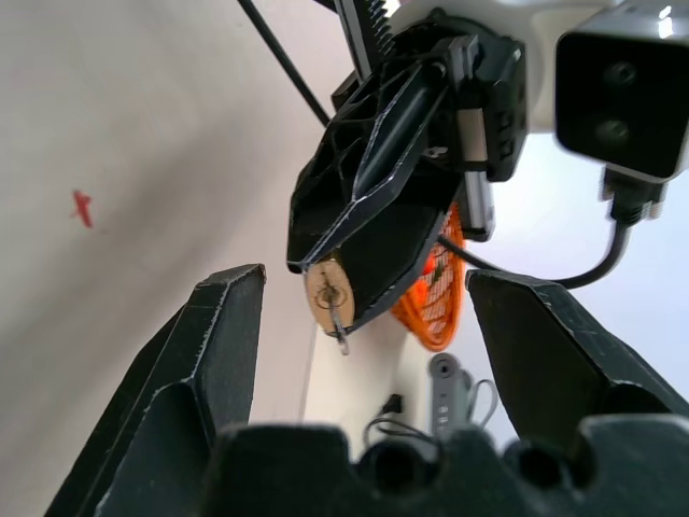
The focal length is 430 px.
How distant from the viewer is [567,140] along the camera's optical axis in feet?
0.432

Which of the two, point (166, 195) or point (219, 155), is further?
point (219, 155)

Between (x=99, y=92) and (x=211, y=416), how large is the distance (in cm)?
18.3

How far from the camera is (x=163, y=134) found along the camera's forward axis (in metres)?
0.224

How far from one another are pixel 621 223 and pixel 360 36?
0.378 feet

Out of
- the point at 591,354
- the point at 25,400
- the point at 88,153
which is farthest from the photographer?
the point at 88,153

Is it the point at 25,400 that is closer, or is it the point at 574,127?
the point at 574,127

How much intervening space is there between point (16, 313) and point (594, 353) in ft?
0.588

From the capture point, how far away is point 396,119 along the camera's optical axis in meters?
0.107

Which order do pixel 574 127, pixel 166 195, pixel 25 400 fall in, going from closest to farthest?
pixel 574 127
pixel 25 400
pixel 166 195

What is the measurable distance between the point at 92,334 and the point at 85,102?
0.329 ft

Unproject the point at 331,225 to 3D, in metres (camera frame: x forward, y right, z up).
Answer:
(0.098, -0.002, 0.007)

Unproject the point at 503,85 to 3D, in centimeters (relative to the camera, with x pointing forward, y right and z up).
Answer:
(11.9, 4.5, 4.8)

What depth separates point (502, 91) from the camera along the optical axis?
0.394 ft

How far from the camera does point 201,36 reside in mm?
259

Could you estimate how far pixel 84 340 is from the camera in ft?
0.576

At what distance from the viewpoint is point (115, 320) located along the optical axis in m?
0.189

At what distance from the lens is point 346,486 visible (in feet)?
0.152

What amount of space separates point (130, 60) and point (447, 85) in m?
0.166

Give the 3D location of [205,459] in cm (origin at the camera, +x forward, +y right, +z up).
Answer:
(6.7, -2.2, -3.2)

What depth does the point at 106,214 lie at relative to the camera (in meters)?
0.189

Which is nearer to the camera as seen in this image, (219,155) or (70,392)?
(70,392)

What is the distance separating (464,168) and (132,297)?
0.516ft
